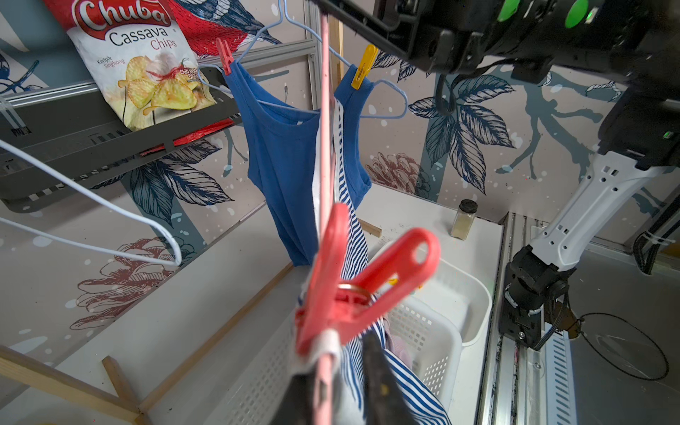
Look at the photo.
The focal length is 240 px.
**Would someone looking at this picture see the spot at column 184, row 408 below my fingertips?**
yes

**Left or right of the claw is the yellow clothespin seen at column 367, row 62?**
right

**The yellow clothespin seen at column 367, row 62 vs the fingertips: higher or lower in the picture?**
higher

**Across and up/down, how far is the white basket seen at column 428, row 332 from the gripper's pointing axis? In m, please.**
0.163 m right, then 0.294 m down

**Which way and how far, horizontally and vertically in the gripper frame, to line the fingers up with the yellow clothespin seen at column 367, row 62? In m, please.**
0.039 m right, then 0.106 m up

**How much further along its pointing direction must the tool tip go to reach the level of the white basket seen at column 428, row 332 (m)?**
0.226 m

